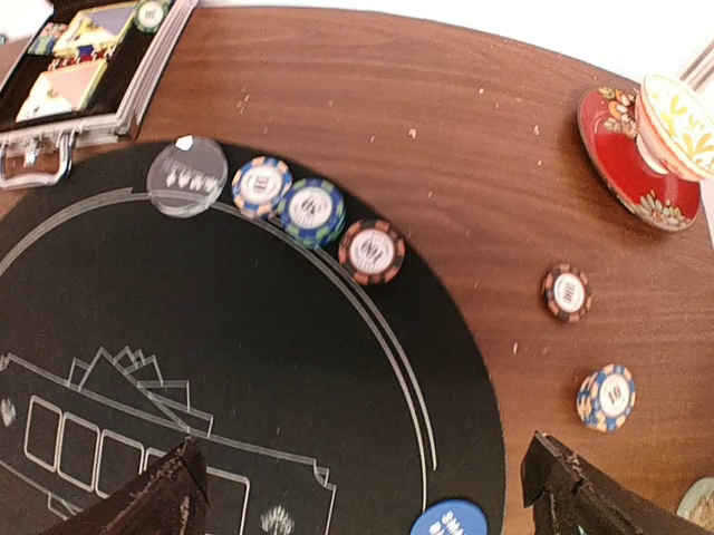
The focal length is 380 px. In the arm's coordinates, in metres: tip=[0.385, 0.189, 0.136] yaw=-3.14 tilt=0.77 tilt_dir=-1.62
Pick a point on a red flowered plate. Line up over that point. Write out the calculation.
Red flowered plate: pixel (665, 201)
Spot straight below the gripper: (358, 432)
Offset right in the picture ≈ 0.285 m
Offset up in the picture ≈ 0.167 m
Picture right, in the arm's axes = (cos(yaw), sin(yaw)) = (cos(-3.14), sin(-3.14)) = (-1.000, -0.002)
Picture up, in the arm's axes = (-sin(yaw), cos(yaw)) = (0.002, -1.000)
Move = offset right × picture right + offset up × picture up = 0.285 × (-1.000, -0.002) + 0.167 × (0.002, -1.000) = (-0.285, -0.168) m
Target = tip + move = (0.385, 0.189) + (-0.285, -0.168) = (0.100, 0.021) m
Distance to move = √((-0.285)² + (-0.168)²) = 0.331 m
Lined up to begin with (within 0.02 m)? 0.331 ≥ 0.02, so no
